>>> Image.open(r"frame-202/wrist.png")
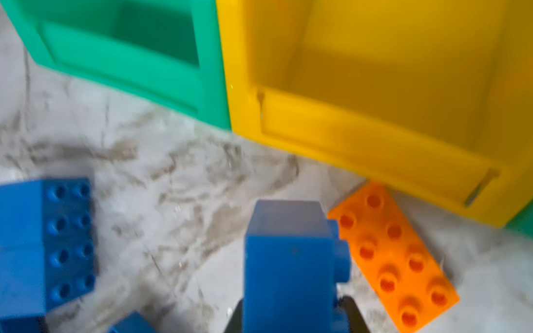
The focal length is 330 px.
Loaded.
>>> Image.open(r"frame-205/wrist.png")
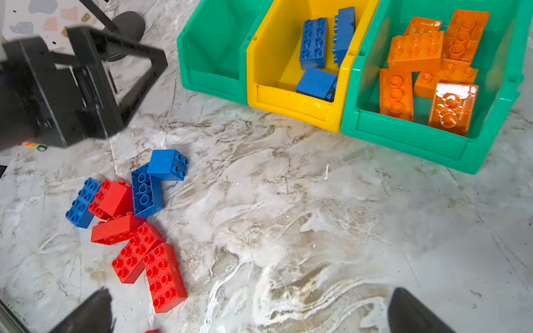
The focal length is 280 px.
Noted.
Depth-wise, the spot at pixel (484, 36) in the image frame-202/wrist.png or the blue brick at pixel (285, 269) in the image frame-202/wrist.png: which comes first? blue brick at pixel (285, 269) in the image frame-202/wrist.png
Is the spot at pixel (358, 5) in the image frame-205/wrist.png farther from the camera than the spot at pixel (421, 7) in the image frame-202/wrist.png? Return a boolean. True
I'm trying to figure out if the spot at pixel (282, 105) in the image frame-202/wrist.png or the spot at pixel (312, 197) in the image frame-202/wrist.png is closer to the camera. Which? spot at pixel (282, 105) in the image frame-202/wrist.png
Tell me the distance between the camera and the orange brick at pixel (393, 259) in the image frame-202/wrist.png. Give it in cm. 15.7
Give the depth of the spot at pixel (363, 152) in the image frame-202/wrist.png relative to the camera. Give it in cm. 13.3
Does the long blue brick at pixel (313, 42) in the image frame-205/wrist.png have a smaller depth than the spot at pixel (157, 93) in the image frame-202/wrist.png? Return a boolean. False
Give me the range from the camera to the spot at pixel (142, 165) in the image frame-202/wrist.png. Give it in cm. 20.5
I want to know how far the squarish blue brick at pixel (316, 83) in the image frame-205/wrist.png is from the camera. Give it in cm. 32.2
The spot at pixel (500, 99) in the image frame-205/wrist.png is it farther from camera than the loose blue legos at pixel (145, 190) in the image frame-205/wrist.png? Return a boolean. False
